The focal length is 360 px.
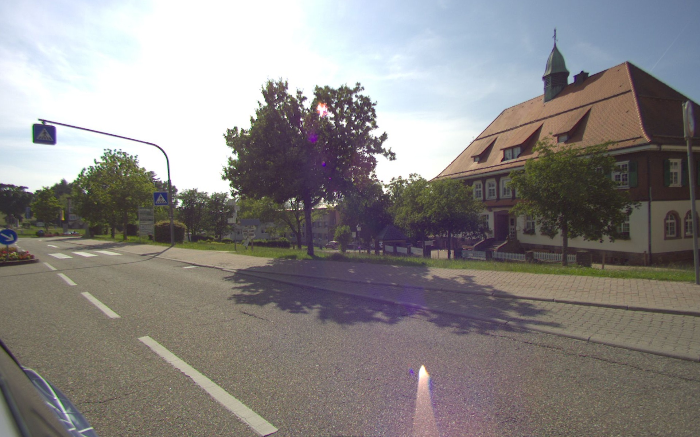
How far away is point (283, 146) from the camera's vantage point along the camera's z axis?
1240cm

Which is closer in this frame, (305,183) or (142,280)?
(142,280)

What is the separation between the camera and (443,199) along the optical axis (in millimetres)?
31486

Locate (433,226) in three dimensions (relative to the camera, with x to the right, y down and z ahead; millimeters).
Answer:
(8569, 836, 35037)

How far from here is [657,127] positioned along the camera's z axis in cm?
2612

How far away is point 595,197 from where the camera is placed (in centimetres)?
2190

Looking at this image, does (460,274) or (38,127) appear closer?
(460,274)

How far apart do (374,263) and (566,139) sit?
28770mm

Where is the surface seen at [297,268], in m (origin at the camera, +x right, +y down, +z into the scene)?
(-1.43, 1.52, 11.07)

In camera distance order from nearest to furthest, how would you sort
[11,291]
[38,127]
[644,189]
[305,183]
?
[11,291] → [305,183] → [38,127] → [644,189]

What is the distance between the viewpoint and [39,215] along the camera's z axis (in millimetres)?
76972

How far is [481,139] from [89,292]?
46179mm

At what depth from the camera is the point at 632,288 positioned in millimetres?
6449

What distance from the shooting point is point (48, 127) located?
16.7m

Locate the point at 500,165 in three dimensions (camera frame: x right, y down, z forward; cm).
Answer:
(1625, -525, 3800)

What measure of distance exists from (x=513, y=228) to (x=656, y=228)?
13.8 m

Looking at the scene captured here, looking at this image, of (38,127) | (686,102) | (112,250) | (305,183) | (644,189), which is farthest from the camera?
(644,189)

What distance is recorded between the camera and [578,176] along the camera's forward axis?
21802 mm

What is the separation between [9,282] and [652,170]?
3357 centimetres

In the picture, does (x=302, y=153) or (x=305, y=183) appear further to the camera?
(x=305, y=183)

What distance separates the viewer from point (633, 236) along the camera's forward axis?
25.5 metres

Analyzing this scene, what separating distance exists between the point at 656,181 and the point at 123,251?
3458 cm

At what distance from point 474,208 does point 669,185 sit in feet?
44.0
